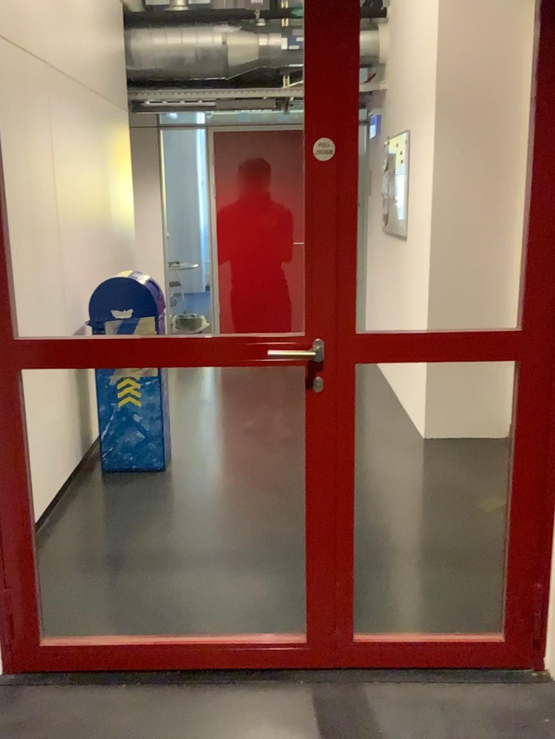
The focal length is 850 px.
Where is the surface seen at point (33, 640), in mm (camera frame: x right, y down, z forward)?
(-778, 863, 2652)

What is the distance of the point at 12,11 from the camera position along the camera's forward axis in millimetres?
3734

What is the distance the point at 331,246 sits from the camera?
7.96ft

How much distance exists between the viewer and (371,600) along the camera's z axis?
126 inches

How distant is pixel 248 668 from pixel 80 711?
0.53 m

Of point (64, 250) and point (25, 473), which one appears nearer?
point (25, 473)

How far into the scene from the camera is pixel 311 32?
7.60ft

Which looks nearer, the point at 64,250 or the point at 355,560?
the point at 355,560

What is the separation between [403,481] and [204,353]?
2166 millimetres

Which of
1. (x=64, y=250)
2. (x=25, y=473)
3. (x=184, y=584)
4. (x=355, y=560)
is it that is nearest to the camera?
(x=25, y=473)

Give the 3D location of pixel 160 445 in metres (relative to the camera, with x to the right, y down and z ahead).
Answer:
(-0.66, 0.43, 4.74)

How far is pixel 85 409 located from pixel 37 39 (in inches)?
75.6

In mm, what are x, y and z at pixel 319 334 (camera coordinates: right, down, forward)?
(122, -102, 2465)

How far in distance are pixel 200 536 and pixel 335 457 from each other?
1.47 metres

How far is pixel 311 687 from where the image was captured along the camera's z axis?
8.53 ft

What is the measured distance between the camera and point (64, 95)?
14.2 feet

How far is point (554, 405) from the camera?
2.50 m

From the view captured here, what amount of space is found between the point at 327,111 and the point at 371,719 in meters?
1.73

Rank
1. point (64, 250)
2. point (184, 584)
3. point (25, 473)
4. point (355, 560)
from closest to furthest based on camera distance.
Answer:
point (25, 473), point (184, 584), point (355, 560), point (64, 250)

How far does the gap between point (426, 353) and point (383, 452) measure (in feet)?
7.12

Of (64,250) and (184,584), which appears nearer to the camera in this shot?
(184,584)

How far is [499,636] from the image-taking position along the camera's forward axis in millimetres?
2757

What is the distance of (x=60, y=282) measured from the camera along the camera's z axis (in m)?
4.27
